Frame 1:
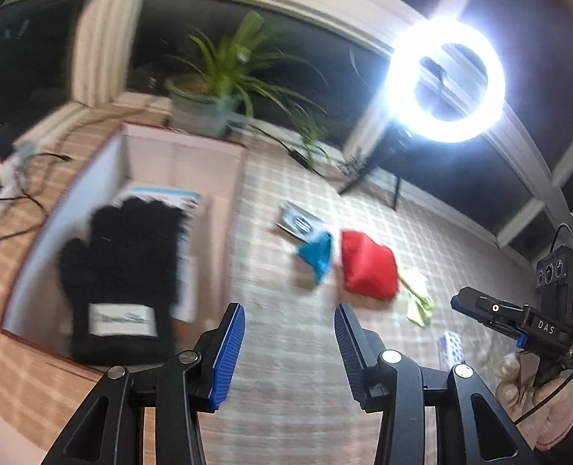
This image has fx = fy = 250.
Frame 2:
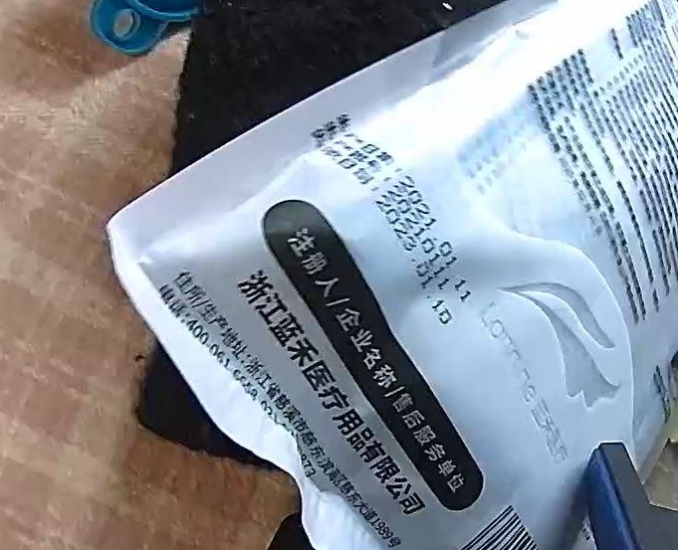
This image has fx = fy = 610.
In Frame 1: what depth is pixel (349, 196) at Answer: Estimated at 0.549 meters.
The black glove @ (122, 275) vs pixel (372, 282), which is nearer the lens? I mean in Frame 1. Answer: The black glove @ (122, 275) is closest.
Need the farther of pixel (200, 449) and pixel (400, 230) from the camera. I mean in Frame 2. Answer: Pixel (200, 449) is deeper.
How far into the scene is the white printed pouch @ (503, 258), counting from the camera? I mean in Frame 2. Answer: Roughly 0.094 meters from the viewpoint.
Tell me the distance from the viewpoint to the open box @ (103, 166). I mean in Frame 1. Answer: The camera is 0.247 meters from the open box @ (103, 166).
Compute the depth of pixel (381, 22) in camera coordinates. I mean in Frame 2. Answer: It's about 0.125 meters away.
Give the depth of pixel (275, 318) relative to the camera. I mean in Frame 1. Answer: That's 0.289 meters.
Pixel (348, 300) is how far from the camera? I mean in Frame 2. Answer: Pixel (348, 300) sits about 0.079 meters away.
